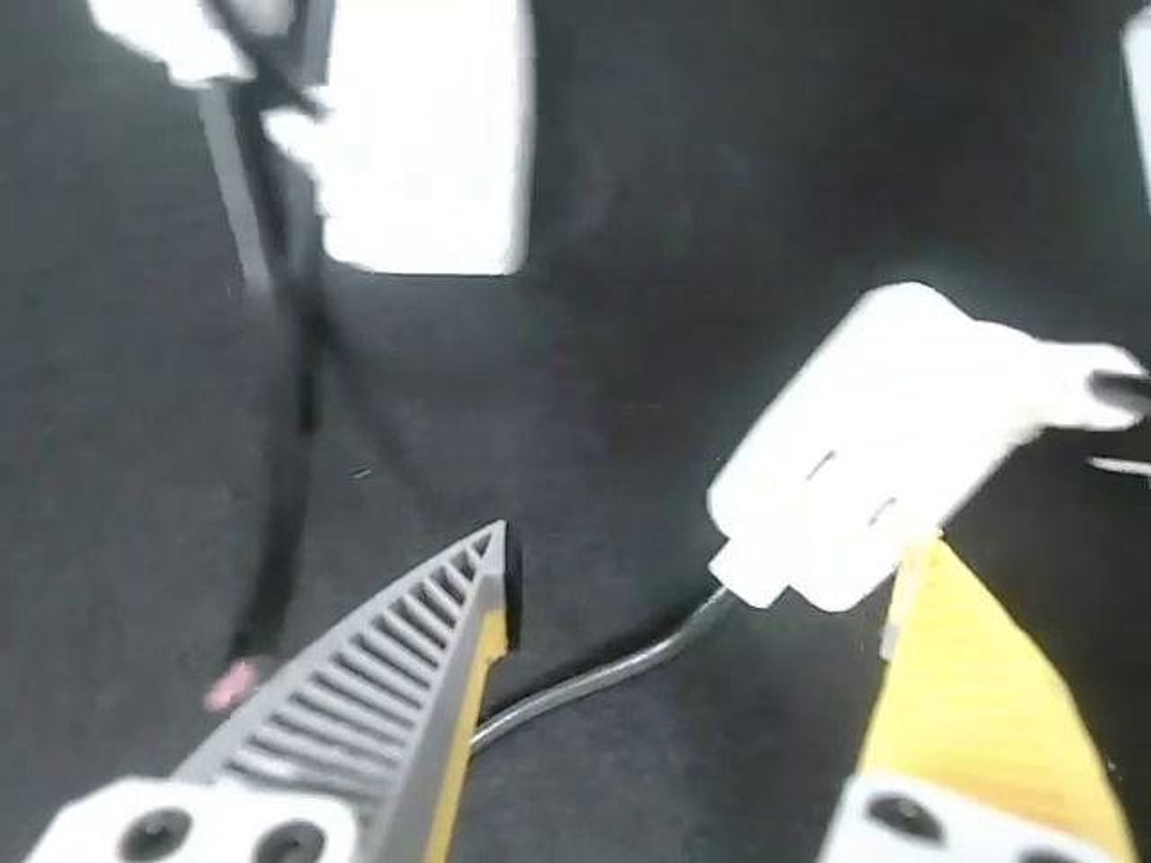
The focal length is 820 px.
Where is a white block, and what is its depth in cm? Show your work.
Pixel: (880, 473)
Opposite edges: (835, 331), (954, 513)
Apparent size = sqrt((954 - 835)**2 + (513 - 331)**2) = 217 px
Actual size ~ 3.4 cm
Depth = focal length * actual size / apparent size = 820 * 3.4 / 217 = 12.8 cm
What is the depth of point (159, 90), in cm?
16.0
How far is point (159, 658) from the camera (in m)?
0.171
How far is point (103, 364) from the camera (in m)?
0.167
